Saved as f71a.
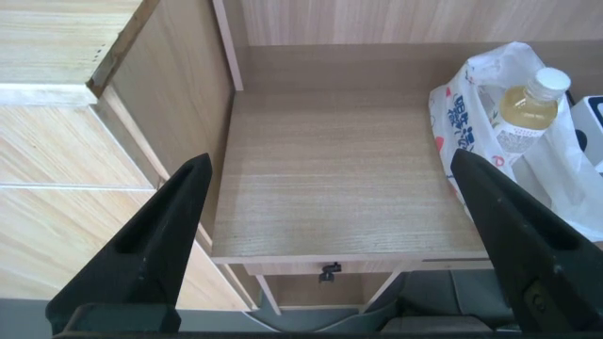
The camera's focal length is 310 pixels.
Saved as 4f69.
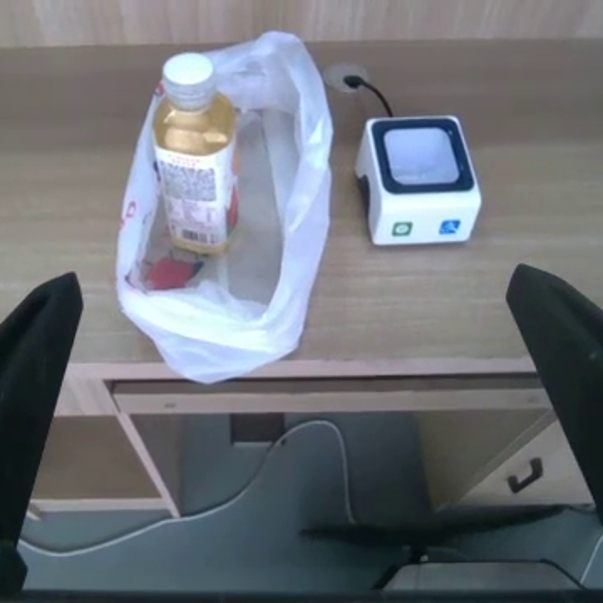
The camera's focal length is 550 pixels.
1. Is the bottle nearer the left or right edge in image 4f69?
left
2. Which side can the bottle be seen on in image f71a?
right
